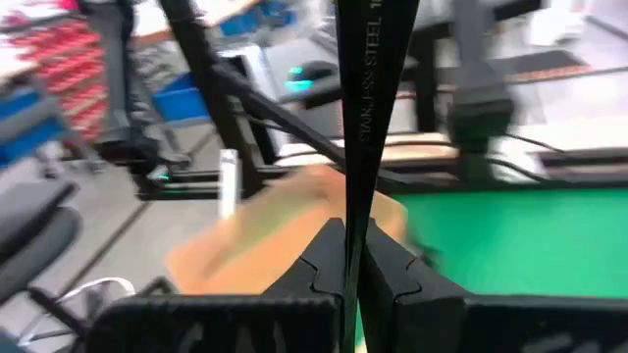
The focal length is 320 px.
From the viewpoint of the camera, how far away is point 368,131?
6.5 cm

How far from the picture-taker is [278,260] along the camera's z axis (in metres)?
0.452

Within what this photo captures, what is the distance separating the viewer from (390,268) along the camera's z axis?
0.071m

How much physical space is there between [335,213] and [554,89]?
102.91 inches

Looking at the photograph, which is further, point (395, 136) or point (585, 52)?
point (585, 52)

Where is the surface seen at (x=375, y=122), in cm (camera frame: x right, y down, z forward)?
(1.2, -1.1, 6.4)

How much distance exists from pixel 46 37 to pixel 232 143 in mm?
3094

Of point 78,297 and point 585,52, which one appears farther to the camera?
point 585,52

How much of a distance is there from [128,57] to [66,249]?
0.775m

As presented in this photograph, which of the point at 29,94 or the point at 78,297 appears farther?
the point at 29,94

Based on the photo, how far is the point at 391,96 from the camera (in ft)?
0.202

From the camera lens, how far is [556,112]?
82.63 inches

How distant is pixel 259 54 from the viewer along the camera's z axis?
1.260 metres

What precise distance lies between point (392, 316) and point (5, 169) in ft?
10.077

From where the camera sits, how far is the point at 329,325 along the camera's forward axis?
0.115 ft

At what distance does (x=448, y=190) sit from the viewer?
1.597ft

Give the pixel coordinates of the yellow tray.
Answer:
(285, 230)

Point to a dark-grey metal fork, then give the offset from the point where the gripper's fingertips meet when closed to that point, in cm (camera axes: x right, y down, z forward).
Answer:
(355, 108), offset (-0.3, -3.2, -4.6)

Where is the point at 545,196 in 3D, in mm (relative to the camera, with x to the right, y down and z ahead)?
(316, 25, 438)
